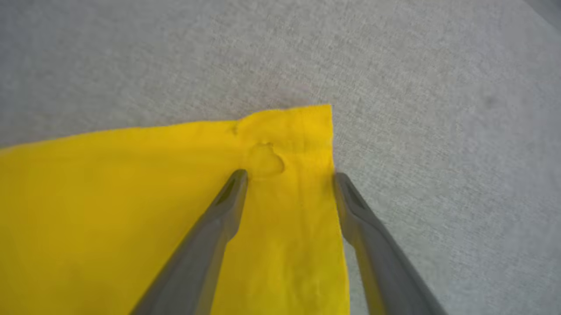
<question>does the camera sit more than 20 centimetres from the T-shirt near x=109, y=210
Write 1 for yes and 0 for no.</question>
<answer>0</answer>
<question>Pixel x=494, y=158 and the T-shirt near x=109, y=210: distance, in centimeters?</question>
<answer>21</answer>
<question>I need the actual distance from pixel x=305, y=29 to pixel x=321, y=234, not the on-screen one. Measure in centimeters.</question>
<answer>10</answer>
